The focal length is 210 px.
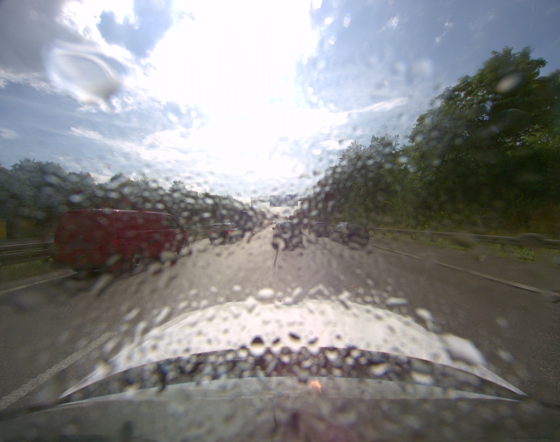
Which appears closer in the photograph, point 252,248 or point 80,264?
point 80,264

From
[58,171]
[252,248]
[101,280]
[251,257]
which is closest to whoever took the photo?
[101,280]

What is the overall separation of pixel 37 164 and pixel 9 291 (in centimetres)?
6525

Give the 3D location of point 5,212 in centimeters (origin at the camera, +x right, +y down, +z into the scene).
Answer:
(-4989, -137, 3762)

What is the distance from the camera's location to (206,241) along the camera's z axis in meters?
16.2

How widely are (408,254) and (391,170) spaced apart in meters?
23.6

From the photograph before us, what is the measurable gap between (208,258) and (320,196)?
54.1 metres

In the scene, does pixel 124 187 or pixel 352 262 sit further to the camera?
pixel 124 187

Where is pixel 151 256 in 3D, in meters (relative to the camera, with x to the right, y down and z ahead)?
(-4.52, 1.23, 7.14)

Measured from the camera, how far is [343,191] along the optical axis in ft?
215

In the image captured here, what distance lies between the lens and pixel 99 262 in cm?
568

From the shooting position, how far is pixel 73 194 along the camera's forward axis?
4997 cm

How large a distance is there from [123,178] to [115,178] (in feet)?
45.5

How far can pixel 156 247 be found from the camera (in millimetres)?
7418

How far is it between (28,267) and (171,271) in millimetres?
4022

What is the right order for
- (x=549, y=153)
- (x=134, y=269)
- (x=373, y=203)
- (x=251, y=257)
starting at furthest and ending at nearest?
(x=373, y=203) → (x=549, y=153) → (x=251, y=257) → (x=134, y=269)

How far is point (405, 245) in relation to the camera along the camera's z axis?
12.3 meters

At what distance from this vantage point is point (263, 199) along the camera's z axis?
195 feet

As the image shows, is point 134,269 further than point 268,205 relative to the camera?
No

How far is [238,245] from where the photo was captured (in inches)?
534

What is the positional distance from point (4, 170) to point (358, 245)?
71120 mm

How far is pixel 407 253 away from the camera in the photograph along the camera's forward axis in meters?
9.29

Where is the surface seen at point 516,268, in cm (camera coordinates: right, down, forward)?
(687, 142, 618)
